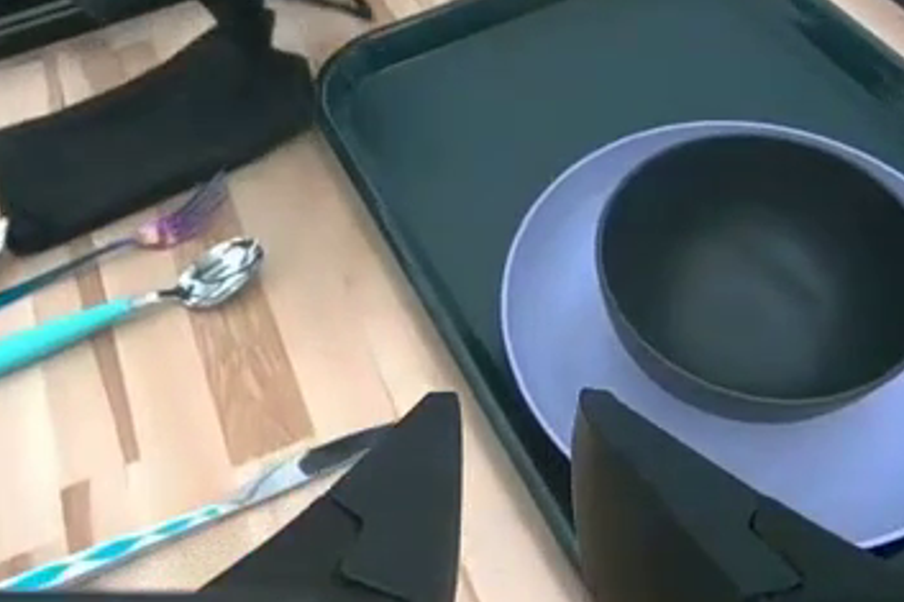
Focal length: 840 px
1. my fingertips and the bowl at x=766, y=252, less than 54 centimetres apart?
Yes
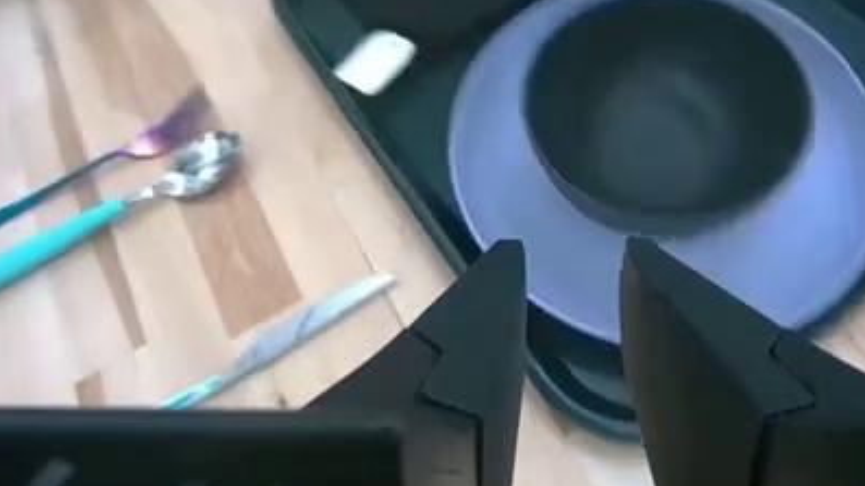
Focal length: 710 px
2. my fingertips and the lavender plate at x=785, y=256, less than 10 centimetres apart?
No
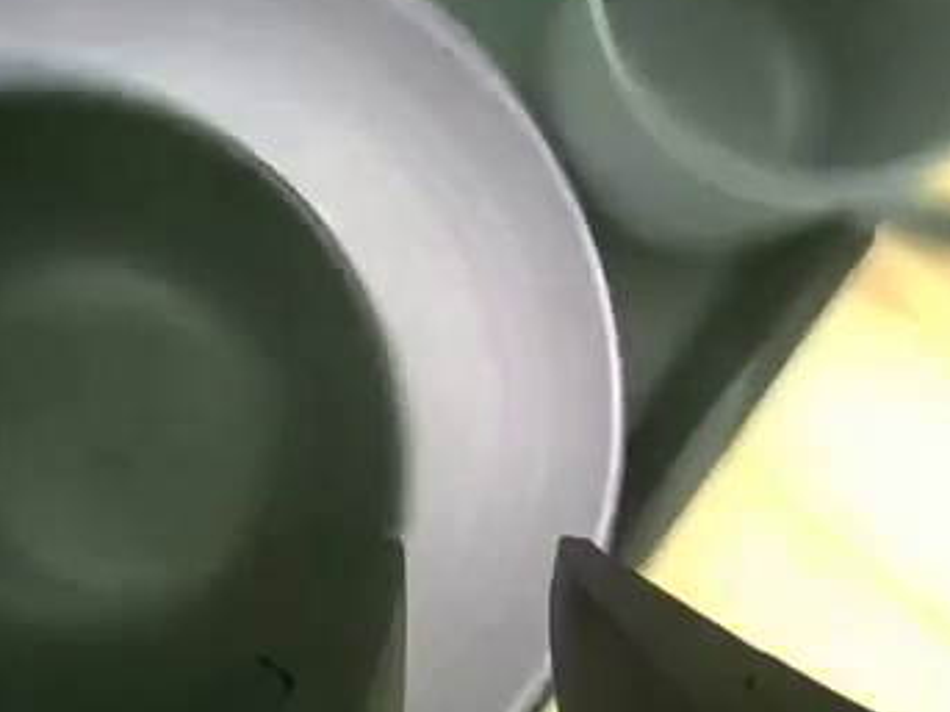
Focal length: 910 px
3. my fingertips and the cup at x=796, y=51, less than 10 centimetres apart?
No
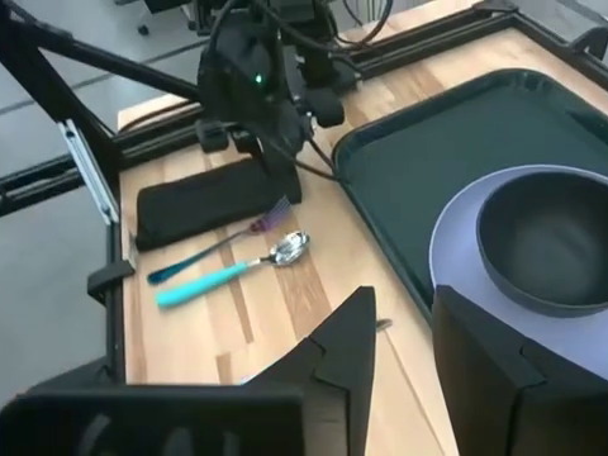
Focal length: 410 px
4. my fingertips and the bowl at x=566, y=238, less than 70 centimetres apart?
Yes
